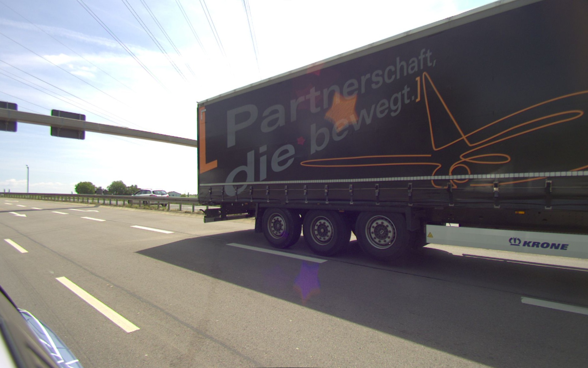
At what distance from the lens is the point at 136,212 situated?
18.7m

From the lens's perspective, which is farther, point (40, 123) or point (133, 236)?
point (40, 123)

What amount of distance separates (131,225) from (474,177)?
12.1m

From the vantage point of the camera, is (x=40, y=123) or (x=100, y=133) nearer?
(x=40, y=123)

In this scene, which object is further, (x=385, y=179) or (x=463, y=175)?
(x=385, y=179)

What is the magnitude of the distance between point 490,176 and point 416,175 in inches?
39.8

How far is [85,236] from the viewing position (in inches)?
371

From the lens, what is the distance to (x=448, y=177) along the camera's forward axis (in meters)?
4.68

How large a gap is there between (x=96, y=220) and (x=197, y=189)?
857cm

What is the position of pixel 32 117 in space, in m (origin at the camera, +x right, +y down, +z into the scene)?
(-18.30, -4.52, 21.77)

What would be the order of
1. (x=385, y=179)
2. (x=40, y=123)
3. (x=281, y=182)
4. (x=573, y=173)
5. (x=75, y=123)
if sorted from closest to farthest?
(x=573, y=173), (x=385, y=179), (x=281, y=182), (x=40, y=123), (x=75, y=123)

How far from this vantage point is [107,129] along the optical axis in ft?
83.3

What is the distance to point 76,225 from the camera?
1248 centimetres

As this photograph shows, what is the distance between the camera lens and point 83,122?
2408 centimetres

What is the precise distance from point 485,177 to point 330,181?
103 inches

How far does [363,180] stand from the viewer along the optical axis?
5.61 meters

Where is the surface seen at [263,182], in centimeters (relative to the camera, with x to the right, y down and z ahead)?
(-62, -3, 732)

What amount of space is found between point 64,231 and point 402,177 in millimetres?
11253

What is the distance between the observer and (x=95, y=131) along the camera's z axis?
2472 centimetres

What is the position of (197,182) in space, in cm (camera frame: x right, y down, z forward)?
(-272, -1, 908)

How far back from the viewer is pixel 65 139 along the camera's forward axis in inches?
958

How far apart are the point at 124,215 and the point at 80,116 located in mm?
13552

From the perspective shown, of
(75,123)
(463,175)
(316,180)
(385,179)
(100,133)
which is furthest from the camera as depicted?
(100,133)
